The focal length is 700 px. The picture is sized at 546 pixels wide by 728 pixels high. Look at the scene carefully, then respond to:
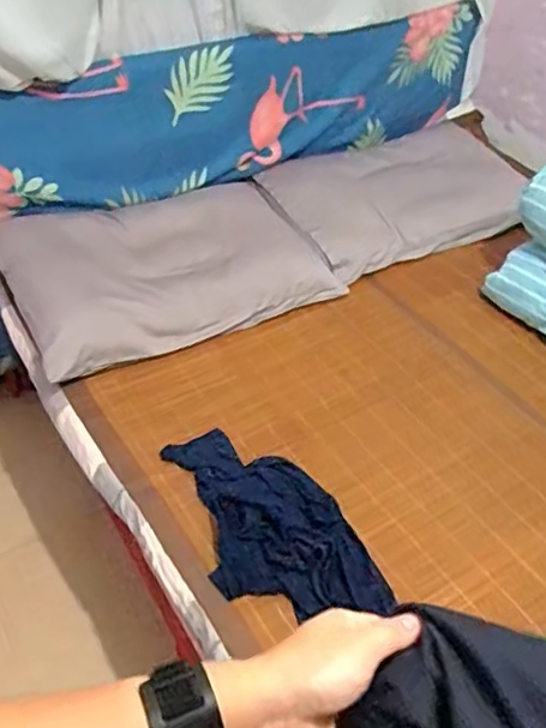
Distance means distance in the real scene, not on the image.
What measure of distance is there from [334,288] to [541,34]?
0.951 meters

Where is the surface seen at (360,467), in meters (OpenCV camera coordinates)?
(0.154, 0.182, 1.240)

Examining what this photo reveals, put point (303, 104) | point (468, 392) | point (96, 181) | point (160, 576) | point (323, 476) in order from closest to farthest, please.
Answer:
point (160, 576), point (323, 476), point (468, 392), point (96, 181), point (303, 104)

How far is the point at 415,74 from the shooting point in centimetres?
195.0

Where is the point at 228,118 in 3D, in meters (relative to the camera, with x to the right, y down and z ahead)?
(-0.106, -0.585, 1.643)

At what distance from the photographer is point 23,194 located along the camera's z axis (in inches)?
57.26

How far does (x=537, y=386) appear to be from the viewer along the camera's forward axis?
138.3 centimetres

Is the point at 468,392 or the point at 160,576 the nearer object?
the point at 160,576

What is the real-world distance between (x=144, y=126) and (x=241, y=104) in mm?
264

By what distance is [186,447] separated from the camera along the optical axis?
1.216 metres

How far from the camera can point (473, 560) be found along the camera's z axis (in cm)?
114.3

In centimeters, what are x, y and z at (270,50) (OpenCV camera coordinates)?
(-0.6, -74.9, 165.1)

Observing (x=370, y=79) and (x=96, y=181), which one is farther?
(x=370, y=79)

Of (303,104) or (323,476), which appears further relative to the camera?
(303,104)

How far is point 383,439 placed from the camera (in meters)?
1.279

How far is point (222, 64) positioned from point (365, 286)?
611 millimetres

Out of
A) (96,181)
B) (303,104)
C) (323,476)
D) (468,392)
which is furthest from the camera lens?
(303,104)

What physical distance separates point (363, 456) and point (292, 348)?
0.292 meters

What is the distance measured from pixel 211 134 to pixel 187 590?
1057mm

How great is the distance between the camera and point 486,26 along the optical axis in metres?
1.962

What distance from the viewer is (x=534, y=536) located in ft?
3.839

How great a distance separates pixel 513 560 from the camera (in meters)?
1.145

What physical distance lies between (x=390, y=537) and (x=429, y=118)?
1415 mm
